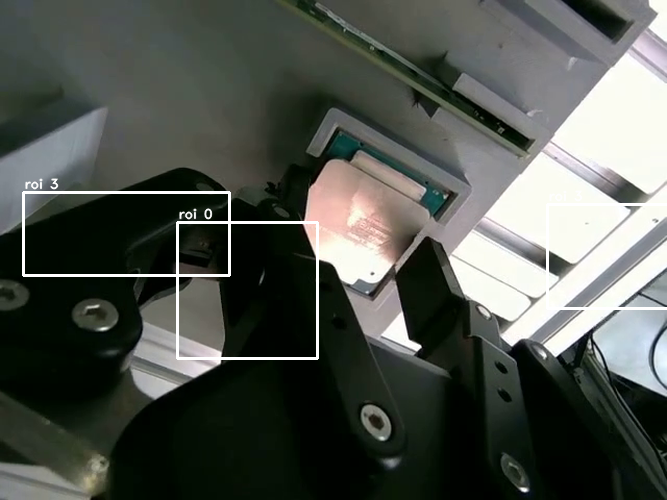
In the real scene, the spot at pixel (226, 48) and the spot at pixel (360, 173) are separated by 59mm, point to point.
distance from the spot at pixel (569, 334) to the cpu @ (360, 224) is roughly 134mm
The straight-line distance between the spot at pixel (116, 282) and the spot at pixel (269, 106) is 92mm.
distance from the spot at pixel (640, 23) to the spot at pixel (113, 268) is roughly 137mm
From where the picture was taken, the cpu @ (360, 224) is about 147mm away.
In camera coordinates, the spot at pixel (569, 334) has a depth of 205mm.
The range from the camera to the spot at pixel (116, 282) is 70mm.
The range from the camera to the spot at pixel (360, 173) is 138mm.
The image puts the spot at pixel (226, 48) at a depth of 132mm.
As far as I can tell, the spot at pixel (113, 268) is 72mm from the camera.
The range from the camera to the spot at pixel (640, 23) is 105mm.
